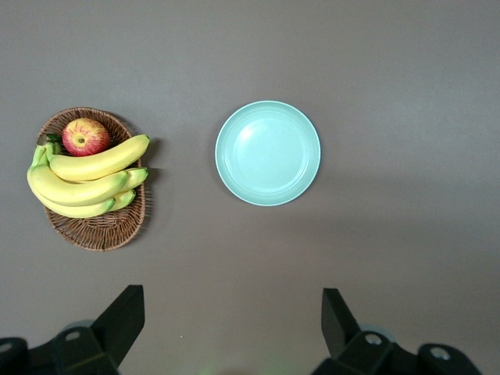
Query: Vertical direction only, in the image: which way is the basket near [110, 230] from the plate near [268, 150], up or down?
Result: down
Query: Using the plate near [268, 150] as the anchor, say whether the basket near [110, 230] is right or left of it in the image.
Result: left
Query: Does the plate near [268, 150] have a width above 20 inches?
Result: no
